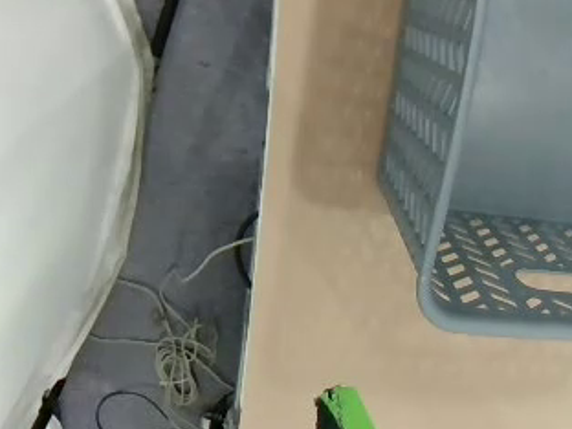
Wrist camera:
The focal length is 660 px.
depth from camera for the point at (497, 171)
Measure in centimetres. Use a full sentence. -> The depth of the point at (497, 171) is 38.6 cm.
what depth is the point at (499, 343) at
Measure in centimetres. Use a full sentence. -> From where the picture was taken, the point at (499, 343) is about 43.6 cm away.
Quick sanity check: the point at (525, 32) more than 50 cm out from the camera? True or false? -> false
